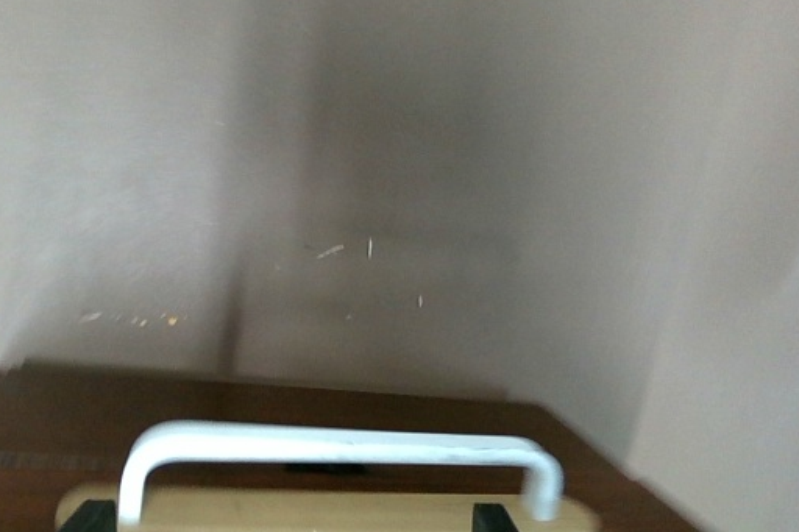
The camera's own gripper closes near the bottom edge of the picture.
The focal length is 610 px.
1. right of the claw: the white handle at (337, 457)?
yes
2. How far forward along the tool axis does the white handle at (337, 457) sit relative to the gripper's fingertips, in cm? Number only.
5.5
